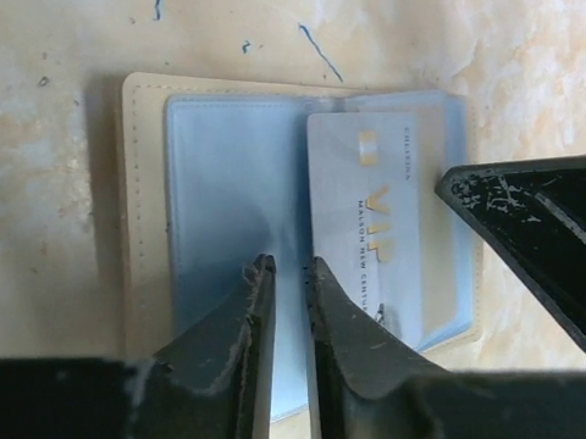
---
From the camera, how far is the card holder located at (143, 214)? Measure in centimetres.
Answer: 13.1cm.
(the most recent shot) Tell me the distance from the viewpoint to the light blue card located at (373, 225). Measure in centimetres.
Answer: 18.2cm.
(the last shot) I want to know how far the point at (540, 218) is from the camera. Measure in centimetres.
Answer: 17.2cm.
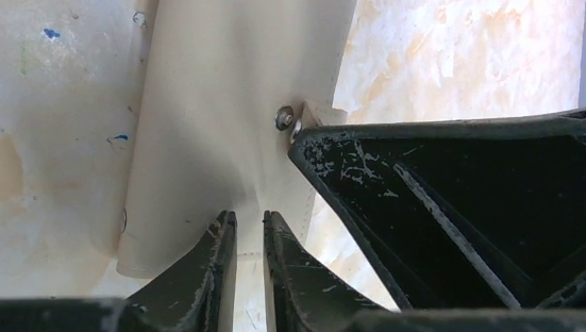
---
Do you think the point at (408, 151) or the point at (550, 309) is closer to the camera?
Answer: The point at (550, 309).
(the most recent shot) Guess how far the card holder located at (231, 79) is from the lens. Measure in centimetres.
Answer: 13.6cm.
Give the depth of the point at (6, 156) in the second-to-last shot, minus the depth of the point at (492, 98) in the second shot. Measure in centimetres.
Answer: -18.5cm.
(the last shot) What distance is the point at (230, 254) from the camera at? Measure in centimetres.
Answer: 12.3cm.
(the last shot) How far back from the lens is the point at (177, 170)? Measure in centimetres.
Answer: 13.3cm.
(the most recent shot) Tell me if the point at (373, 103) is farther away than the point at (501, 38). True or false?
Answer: False.
